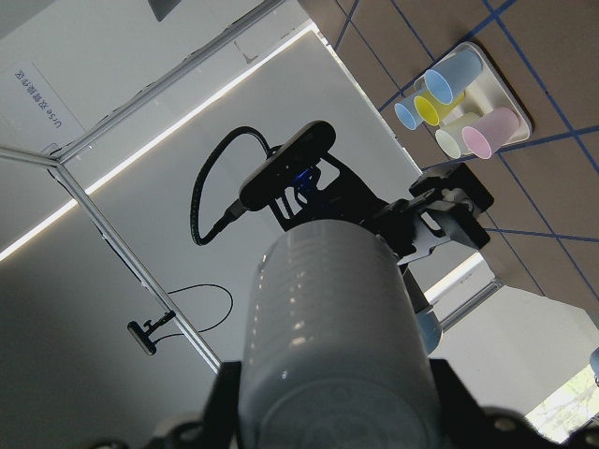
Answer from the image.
please estimate depth for the point at column 357, row 198
(in centimetres) Use a full sentence.
Measured from the camera, the point at column 357, row 198 is 35.1 cm away.
I need the actual distance from the point at column 454, row 234 to the point at column 377, row 317, not the on-screen one. (in centimetres) Use a full sentence.
The vector from the point at column 454, row 234 to the point at column 377, row 317 has a length of 13.3 cm.
Tell me if the point at column 377, row 317 is nearer to the camera than 5.8 cm. Return a boolean.
false
Measure the straight-line distance from the point at column 57, row 346 to the point at column 302, row 220. (in centimetres) Use a full sentence.
The distance separating the point at column 57, row 346 and the point at column 302, row 220 is roughly 240.8 cm.
What is the depth value of the point at column 302, row 220? (in centimetres) Use a full sentence.
The point at column 302, row 220 has a depth from the camera of 34.9 cm.
What is the distance between the camera and the point at column 454, row 234? (in centimetres) Use a full sentence.
Along the camera's viewing axis, the point at column 454, row 234 is 25.4 cm out.
Tell me how far into the scene the point at column 504, row 321 sits, measured from the camera. (in centimetres) Use a full sentence.
Seen from the camera, the point at column 504, row 321 lies at a depth of 254.5 cm.
From the viewpoint of this shot, is the point at column 57, row 346 under 100 cm away? Return a boolean.
false
